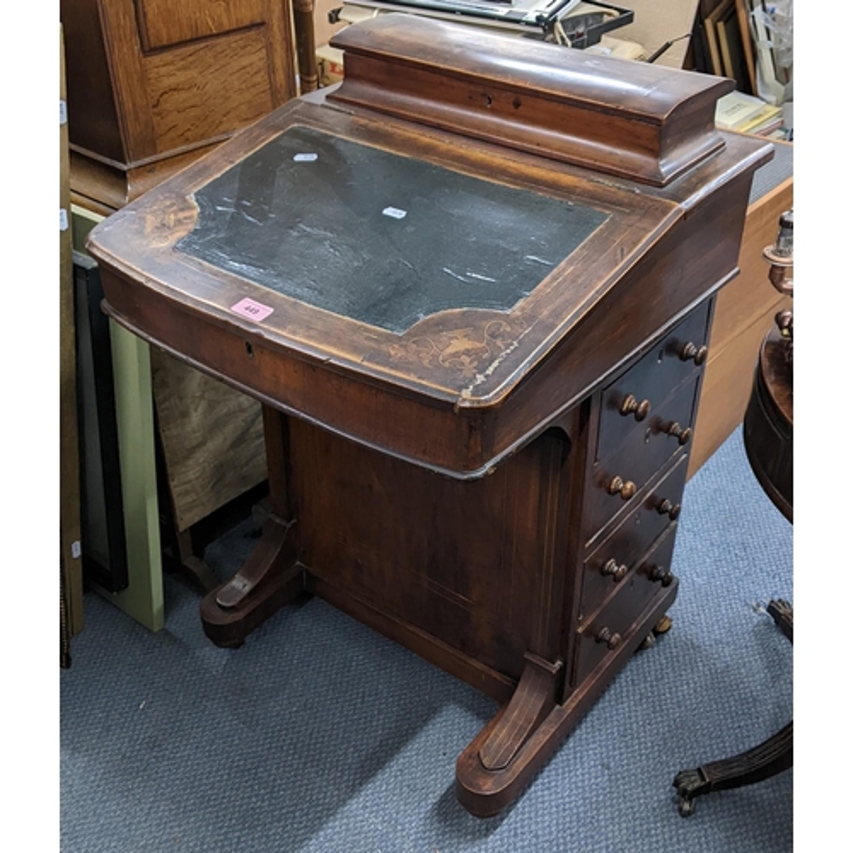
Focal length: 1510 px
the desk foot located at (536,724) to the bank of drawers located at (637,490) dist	1.1ft
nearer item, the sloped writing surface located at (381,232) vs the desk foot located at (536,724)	The sloped writing surface
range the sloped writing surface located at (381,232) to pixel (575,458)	1.2ft
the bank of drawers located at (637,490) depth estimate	6.4ft
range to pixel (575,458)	5.8ft
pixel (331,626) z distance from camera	7.3ft
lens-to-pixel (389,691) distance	7.0ft
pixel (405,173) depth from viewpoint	5.7ft
